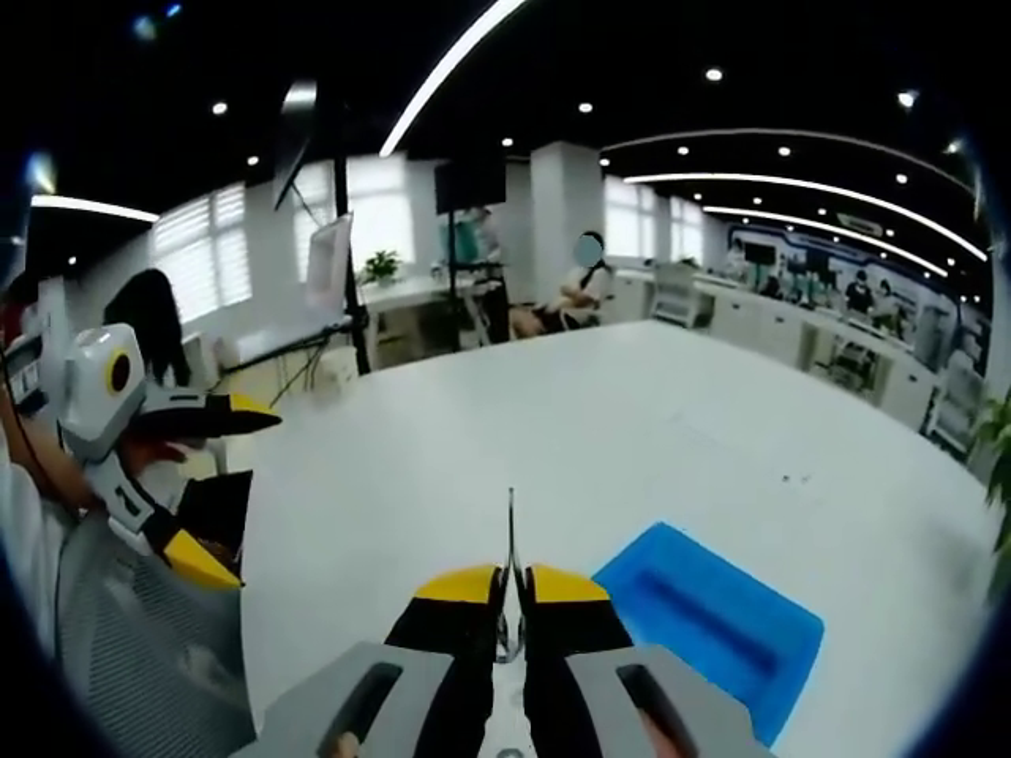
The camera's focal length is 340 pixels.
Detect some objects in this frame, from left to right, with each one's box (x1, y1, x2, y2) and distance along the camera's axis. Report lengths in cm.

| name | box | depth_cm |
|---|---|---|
| green potted plant | [362, 251, 400, 284] | 271.0 |
| black monitor | [436, 156, 506, 215] | 152.7 |
| white office cabinet | [605, 276, 652, 322] | 288.1 |
| gray mesh chair | [651, 262, 698, 328] | 254.2 |
| white office cabinet | [711, 298, 760, 352] | 209.8 |
| black monitor | [744, 242, 777, 267] | 369.1 |
| white office cabinet | [758, 306, 804, 368] | 176.7 |

